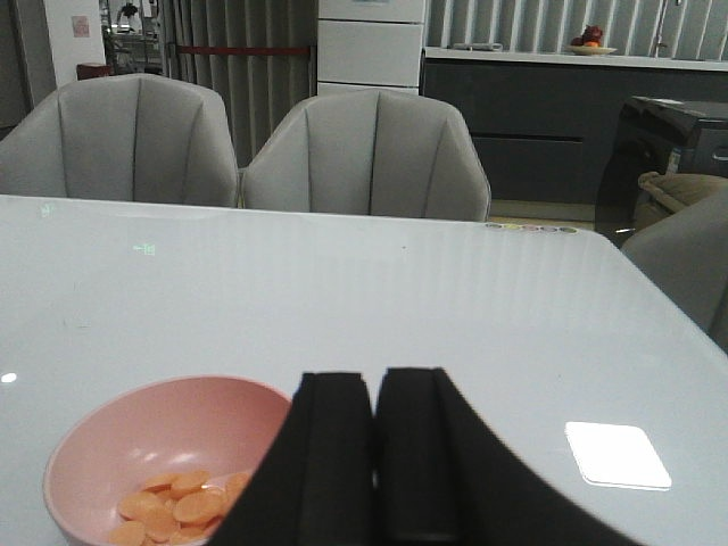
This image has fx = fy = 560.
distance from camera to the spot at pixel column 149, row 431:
35 centimeters
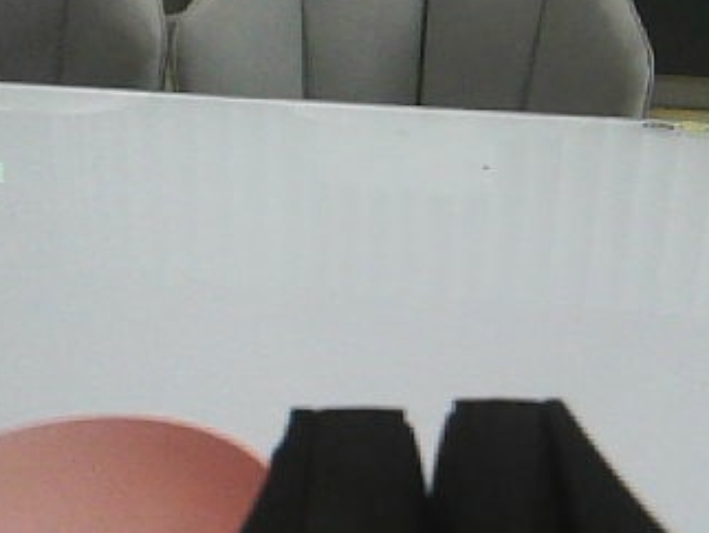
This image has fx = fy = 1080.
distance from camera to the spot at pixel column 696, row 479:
45 centimeters
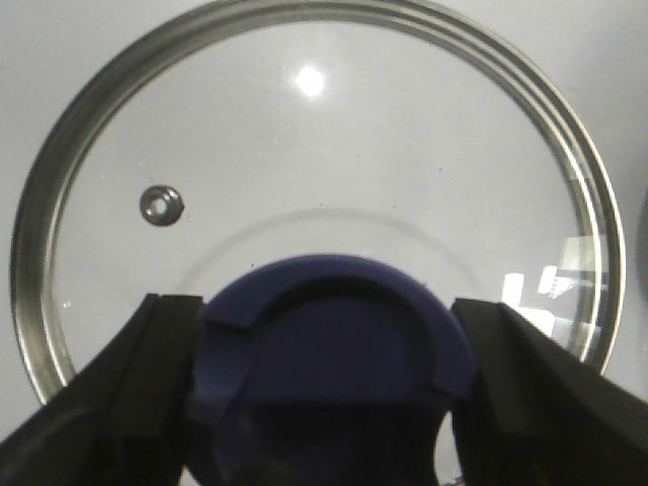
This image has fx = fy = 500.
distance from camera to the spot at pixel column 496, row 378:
9 centimeters
